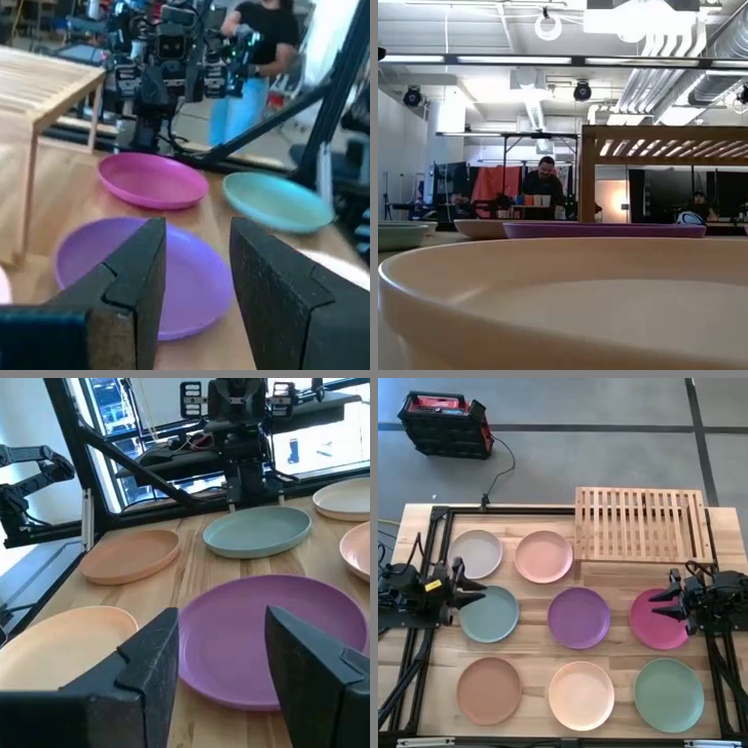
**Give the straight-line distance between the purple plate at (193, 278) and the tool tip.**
roughly 35.1 cm

